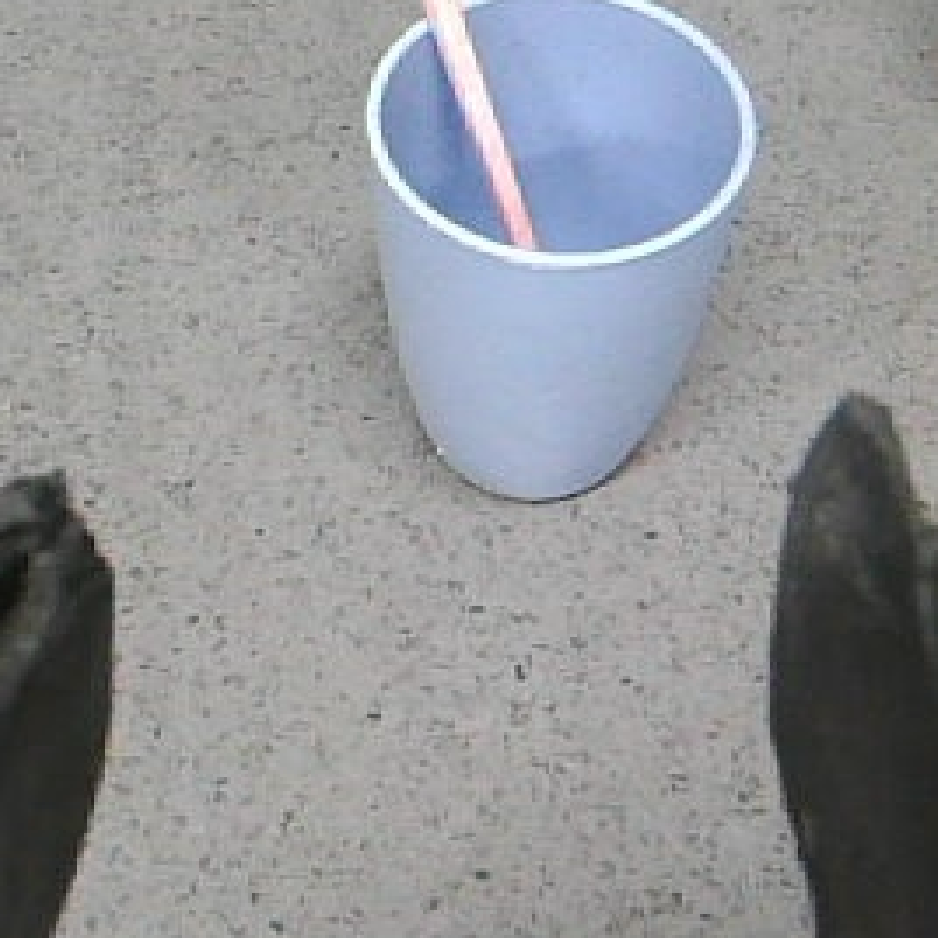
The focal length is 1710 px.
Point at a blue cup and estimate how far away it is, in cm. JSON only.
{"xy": [540, 358], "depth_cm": 34.4}
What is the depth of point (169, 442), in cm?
41.4
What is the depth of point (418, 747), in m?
0.36
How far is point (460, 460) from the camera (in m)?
0.40
